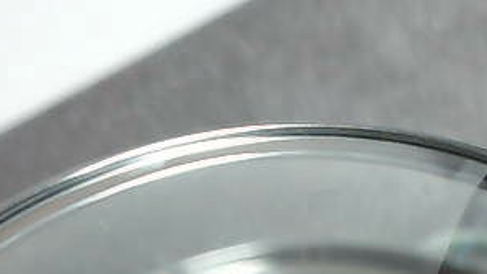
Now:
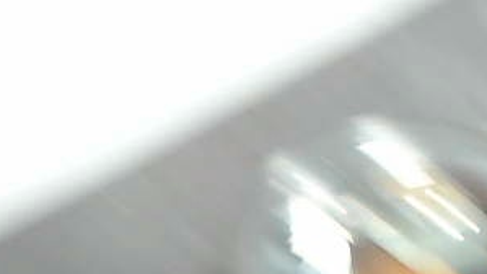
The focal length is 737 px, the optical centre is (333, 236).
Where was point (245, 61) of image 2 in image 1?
[2, 91]
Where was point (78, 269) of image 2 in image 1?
out of view
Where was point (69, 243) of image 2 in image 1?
out of view
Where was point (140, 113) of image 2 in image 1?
out of view
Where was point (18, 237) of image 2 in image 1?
out of view
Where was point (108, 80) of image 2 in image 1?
out of view
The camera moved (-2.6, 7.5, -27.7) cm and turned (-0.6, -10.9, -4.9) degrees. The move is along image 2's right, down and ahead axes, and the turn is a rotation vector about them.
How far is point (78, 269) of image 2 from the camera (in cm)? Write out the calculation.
Match in image 1: out of view, so can't triangulate
Estimated depth ≈ 69.9 cm
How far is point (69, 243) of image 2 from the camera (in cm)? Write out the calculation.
Match in image 1: out of view, so can't triangulate
Estimated depth ≈ 72.3 cm
